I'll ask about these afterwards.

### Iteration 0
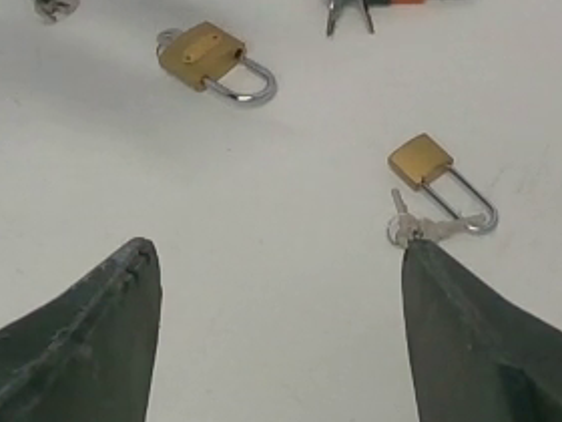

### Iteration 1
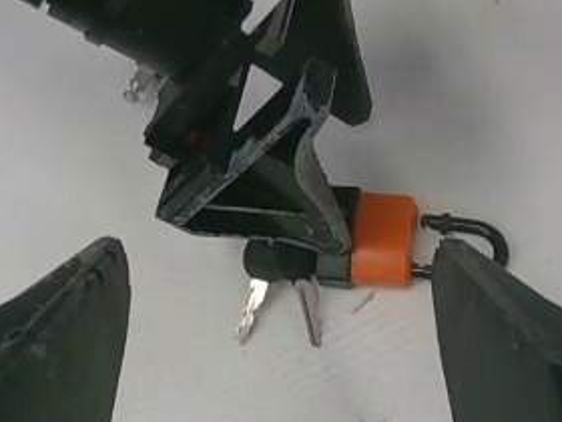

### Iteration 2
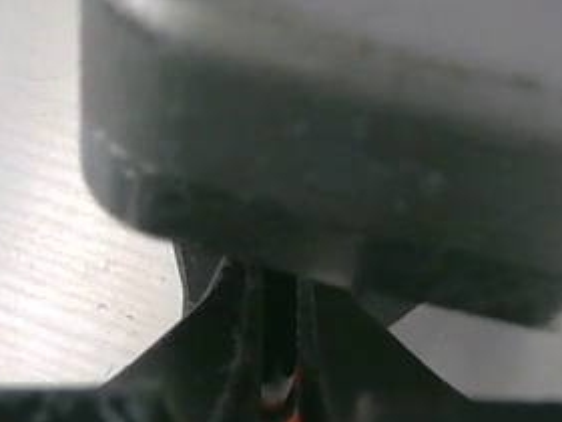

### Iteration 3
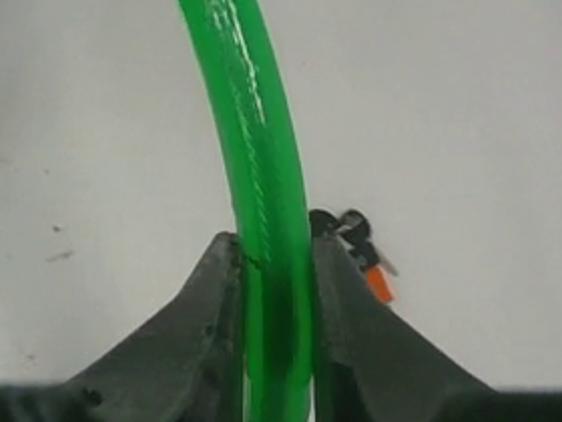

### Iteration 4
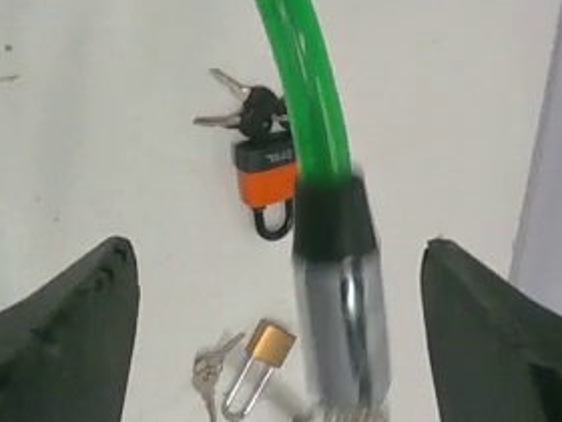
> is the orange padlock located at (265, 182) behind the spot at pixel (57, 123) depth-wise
Yes
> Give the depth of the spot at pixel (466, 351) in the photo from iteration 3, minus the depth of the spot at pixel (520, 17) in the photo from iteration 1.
0.129 meters
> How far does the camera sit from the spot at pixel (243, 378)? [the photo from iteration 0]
0.411 meters
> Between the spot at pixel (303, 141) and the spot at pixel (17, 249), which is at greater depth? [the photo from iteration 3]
The spot at pixel (303, 141)
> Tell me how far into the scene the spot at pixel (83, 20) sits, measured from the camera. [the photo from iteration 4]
0.439 meters
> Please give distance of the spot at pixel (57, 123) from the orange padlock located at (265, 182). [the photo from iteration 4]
0.139 meters
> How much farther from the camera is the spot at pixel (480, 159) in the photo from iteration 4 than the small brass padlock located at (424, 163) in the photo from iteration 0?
0.196 meters
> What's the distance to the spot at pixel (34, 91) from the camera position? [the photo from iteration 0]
0.547 meters
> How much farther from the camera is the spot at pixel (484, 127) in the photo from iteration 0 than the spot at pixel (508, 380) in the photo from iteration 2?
0.266 meters
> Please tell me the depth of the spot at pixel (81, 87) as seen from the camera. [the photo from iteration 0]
0.546 meters
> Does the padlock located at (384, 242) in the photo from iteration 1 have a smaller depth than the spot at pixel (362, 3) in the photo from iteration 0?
Yes
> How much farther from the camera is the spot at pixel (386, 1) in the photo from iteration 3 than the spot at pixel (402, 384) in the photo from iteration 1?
0.255 meters
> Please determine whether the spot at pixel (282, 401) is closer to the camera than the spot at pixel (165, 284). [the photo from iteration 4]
No
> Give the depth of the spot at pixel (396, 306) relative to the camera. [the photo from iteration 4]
0.637 meters
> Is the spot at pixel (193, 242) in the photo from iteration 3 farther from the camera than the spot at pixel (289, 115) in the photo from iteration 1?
Yes
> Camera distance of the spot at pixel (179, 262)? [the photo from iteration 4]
0.511 meters
